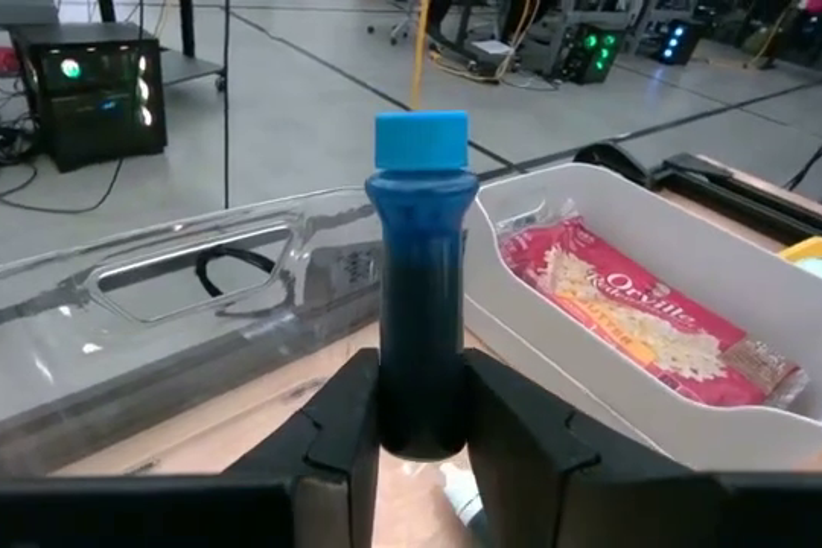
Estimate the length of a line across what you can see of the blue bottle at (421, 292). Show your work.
Physical size ≈ 6.4 cm
Opposite edges: (421, 113), (421, 458)
Apparent size = 458 - 113 = 345 px
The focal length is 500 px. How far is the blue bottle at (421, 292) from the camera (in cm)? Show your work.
Distance = focal length × physical size / apparent size = 500 × 6.4 / 345 = 9.3 cm
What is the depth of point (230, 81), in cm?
294.1
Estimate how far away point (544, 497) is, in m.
0.065
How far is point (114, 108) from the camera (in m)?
2.004
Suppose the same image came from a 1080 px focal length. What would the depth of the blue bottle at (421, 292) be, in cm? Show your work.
Distance = focal length × physical size / apparent size = 1080 × 6.4 / 345 = 20.0 cm
